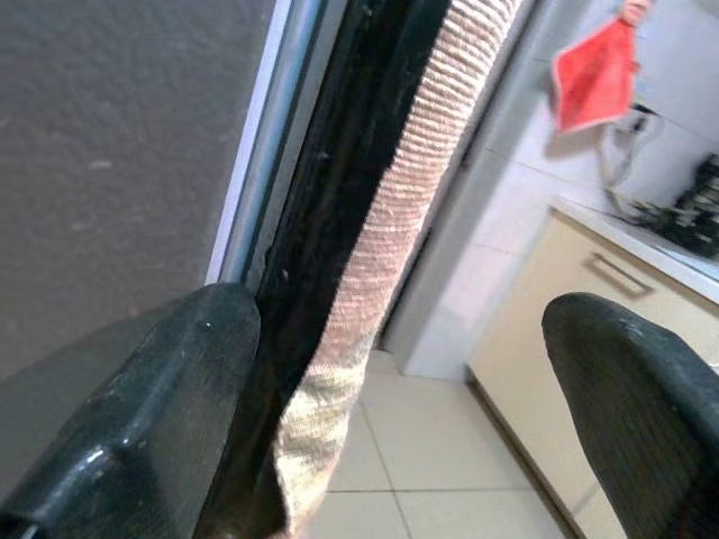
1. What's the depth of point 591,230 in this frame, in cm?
About 107.4 centimeters
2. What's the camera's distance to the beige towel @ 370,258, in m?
About 0.094 meters
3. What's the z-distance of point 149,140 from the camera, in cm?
About 8.6 centimeters
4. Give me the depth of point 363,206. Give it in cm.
About 8.8 centimeters
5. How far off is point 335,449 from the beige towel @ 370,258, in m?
About 0.057 meters
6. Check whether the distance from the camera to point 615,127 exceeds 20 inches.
Yes
